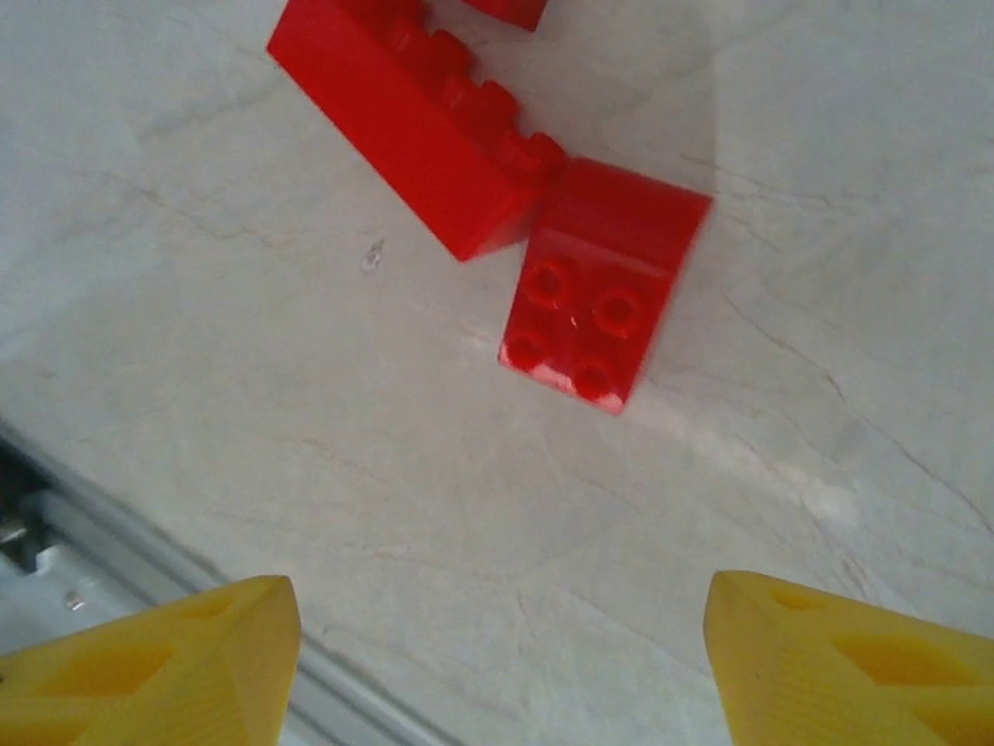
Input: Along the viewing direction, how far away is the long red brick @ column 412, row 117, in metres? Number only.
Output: 0.120
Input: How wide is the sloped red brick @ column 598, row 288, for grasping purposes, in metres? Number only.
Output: 0.031
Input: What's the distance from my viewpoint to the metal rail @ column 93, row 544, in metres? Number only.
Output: 0.303
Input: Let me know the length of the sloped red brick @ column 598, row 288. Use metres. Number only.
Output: 0.049
